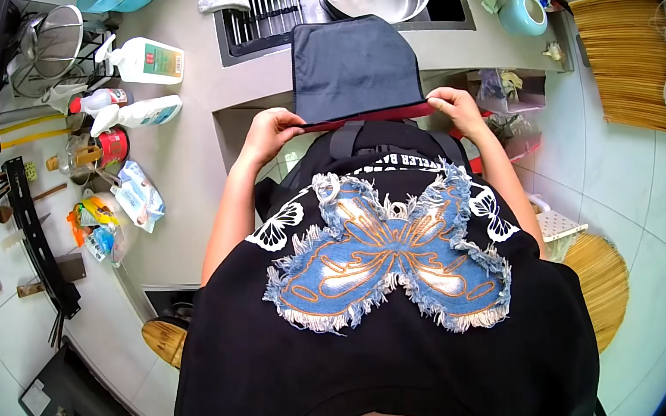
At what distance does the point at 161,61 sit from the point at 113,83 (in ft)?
0.971

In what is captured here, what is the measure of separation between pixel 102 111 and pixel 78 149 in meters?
0.287

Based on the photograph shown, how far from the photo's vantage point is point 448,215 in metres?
0.191

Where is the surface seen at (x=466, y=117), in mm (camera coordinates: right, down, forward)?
(240, -155, 409)

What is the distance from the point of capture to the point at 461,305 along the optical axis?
157mm

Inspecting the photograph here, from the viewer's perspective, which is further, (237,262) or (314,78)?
(314,78)

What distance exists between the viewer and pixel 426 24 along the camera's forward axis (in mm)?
513

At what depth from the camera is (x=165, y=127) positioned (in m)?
0.607

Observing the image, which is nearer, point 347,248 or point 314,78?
point 347,248

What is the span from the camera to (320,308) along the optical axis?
0.174 metres

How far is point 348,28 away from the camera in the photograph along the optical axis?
0.520m

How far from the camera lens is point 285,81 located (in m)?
0.563

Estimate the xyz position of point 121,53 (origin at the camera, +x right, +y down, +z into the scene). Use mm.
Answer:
(-414, -304, 329)

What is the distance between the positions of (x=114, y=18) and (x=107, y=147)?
16.69 inches

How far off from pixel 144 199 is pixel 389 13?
36.49 inches

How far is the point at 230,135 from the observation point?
2.649ft

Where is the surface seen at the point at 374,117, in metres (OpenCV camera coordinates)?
(0.081, -0.174, 0.485)

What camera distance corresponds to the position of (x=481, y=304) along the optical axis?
0.152 meters

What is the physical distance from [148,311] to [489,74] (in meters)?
1.501

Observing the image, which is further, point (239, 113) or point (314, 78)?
point (239, 113)

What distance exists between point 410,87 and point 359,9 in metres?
0.344
